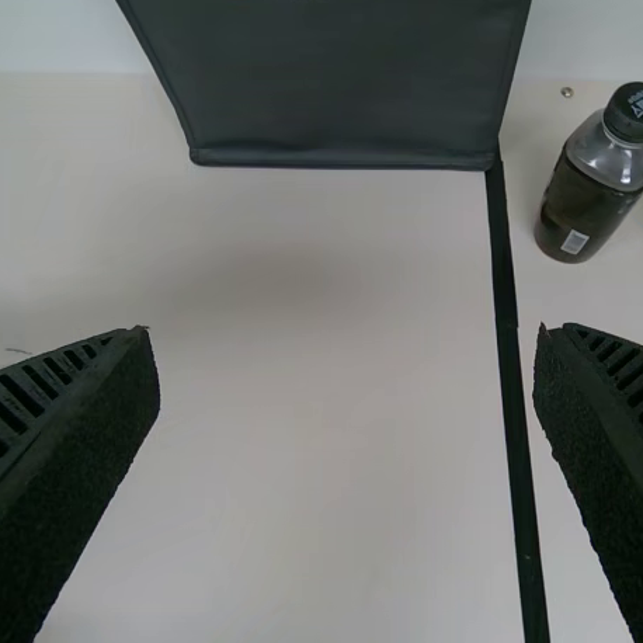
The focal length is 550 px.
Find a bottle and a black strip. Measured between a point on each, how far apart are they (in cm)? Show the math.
Bottle: at (614, 155), depth ≈ 38.3 cm
Black strip: at (532, 594), depth ≈ 38.6 cm
Offset across the image ≈ 31.4 cm
Depth offset = 38.6 - 38.3 = 0.3 cm
Straight-line distance = sqrt(offset across the image^2 + depth offset^2) = sqrt(31.4^2 + 0.3^2) = 31.4 cm
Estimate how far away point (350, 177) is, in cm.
53.7
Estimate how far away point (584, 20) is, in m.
0.540
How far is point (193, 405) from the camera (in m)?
0.439
